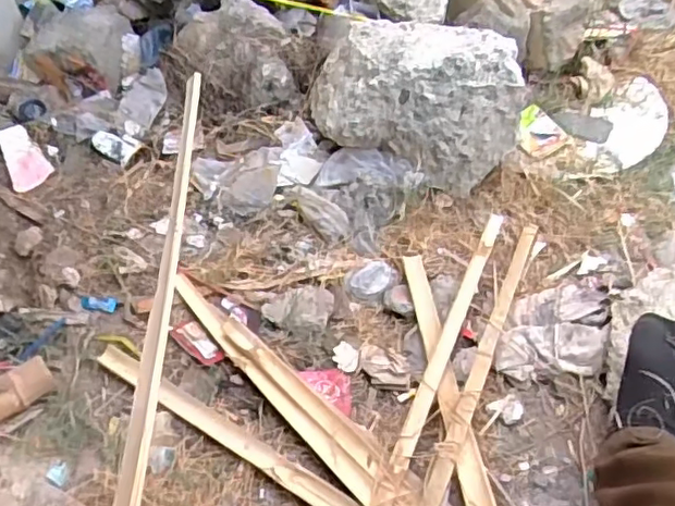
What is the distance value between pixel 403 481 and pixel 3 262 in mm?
705

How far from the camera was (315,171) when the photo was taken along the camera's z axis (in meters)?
1.09

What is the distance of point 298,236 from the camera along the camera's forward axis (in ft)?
3.32

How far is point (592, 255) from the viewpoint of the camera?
0.98 m

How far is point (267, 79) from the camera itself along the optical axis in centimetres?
110.4

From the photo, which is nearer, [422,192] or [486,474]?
[486,474]

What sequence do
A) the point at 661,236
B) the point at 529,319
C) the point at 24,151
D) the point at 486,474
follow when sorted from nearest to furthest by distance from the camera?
the point at 486,474 → the point at 529,319 → the point at 661,236 → the point at 24,151

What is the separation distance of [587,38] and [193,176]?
78.1cm

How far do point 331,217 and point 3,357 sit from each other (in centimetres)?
50.2

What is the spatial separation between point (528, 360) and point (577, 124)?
0.49 meters

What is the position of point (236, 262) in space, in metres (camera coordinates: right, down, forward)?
(-0.154, 0.015, 0.978)

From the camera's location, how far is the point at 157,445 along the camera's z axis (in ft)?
2.58

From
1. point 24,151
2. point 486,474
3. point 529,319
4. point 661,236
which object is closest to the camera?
point 486,474

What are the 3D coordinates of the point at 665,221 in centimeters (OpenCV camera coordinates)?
(51.7, -5.0, 101.0)

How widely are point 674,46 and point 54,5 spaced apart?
123.9 centimetres

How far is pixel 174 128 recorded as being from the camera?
116.0cm

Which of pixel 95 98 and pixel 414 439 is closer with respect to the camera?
pixel 414 439

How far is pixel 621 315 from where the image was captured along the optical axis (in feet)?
2.83

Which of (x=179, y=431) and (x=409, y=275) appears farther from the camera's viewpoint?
(x=409, y=275)

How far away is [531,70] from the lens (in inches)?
46.15

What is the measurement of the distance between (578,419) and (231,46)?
81.9 centimetres

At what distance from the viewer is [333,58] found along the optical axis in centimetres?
111.2

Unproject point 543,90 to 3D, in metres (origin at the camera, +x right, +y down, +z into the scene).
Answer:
(0.377, -0.296, 1.171)
